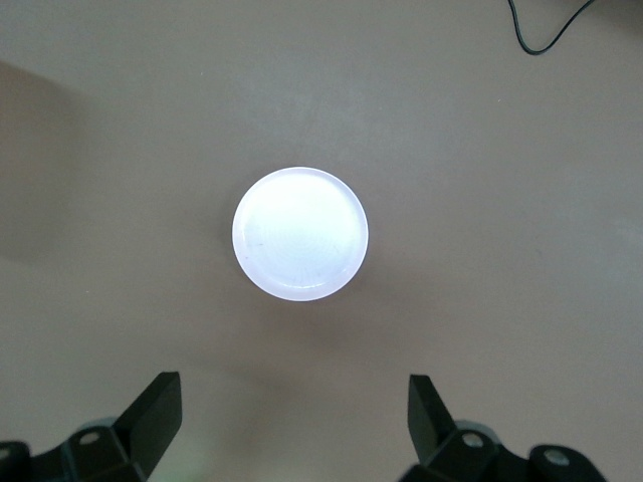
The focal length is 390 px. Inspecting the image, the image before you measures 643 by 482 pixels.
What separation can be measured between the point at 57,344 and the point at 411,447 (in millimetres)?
562

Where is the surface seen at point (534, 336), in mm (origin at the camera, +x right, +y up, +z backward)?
(315, -141, -576)

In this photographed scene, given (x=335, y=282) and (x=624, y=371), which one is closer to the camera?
(x=335, y=282)

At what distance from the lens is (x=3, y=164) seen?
1.736ft

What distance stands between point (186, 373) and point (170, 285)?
5.41 inches

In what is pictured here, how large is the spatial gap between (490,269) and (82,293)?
0.592 m

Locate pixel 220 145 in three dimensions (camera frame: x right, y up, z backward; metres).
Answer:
(-0.140, 0.132, -0.526)

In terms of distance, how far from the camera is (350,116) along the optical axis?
0.520m

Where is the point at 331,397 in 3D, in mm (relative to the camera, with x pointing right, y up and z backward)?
(11, -236, -591)

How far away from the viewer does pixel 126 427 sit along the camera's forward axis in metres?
0.114

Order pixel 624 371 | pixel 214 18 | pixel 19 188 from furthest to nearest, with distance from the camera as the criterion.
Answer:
pixel 624 371, pixel 19 188, pixel 214 18

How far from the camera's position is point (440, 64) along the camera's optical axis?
1.671 ft

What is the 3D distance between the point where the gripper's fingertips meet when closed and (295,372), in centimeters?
44.3

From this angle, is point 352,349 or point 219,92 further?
point 352,349

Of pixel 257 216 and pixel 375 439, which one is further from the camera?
pixel 375 439

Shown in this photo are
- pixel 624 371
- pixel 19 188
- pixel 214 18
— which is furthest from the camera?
pixel 624 371

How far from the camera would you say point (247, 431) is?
1.972ft

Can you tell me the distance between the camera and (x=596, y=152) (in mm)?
530

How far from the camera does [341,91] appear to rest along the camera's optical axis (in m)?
0.515

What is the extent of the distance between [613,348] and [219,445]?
621 millimetres

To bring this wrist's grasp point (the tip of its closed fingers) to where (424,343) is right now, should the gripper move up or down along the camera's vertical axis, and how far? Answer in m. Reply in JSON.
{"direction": "down", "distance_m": 0.091}

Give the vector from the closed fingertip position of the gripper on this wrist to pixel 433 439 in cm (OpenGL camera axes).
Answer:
(4.4, 0.1, 4.8)

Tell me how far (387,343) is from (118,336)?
1.312 feet

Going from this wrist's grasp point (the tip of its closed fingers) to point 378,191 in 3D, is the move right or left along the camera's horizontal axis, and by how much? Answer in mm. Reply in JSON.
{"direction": "right", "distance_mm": 86}

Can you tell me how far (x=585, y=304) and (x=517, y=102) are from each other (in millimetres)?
310

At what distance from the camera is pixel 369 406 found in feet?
1.950

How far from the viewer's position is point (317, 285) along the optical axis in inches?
21.82
